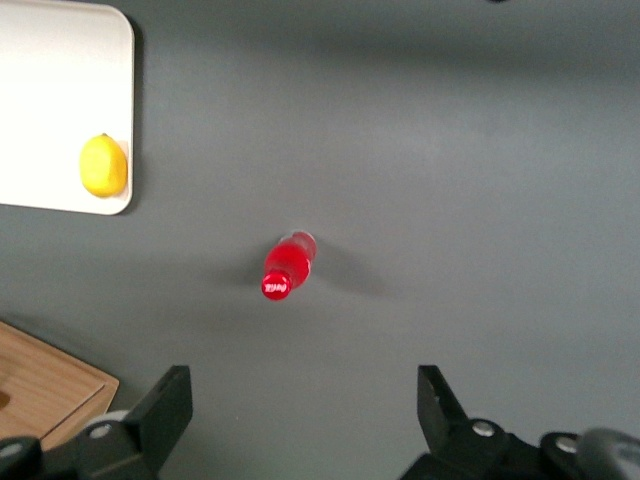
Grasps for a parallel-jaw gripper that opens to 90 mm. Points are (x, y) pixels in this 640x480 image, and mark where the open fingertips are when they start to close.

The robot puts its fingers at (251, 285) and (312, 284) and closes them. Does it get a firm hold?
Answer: Yes

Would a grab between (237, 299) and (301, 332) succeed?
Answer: No

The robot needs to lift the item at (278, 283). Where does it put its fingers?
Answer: [[260, 262], [308, 286]]

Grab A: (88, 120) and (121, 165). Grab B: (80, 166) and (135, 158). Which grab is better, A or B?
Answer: B

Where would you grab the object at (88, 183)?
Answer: [[79, 148], [137, 154]]

